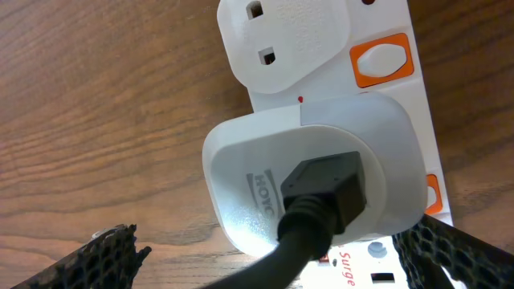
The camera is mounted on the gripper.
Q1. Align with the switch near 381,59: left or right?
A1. right

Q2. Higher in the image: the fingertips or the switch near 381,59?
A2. the switch near 381,59

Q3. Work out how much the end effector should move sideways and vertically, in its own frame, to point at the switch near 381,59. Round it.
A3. right by 5 centimetres, then up by 6 centimetres

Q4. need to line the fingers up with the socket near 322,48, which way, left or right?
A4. right

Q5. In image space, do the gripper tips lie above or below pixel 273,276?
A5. above

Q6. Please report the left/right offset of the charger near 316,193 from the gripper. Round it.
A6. right by 1 centimetre

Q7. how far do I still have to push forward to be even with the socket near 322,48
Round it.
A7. roughly 3 centimetres

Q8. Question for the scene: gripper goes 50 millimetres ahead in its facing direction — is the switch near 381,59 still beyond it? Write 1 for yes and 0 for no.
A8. 0

